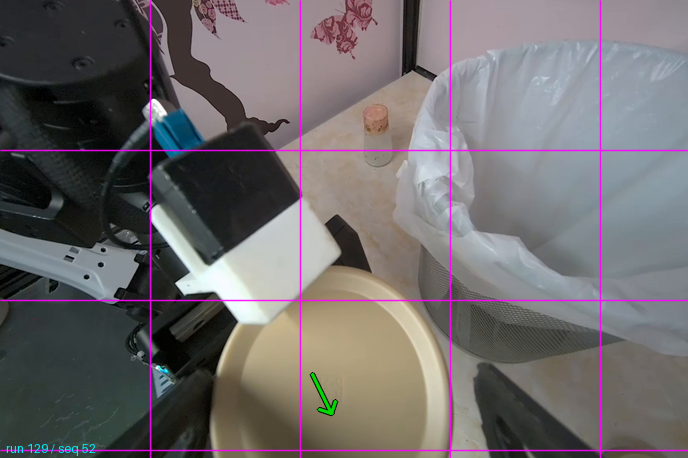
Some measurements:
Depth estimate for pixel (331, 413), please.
The z-distance from the camera to pixel (331, 413) is 9 cm.

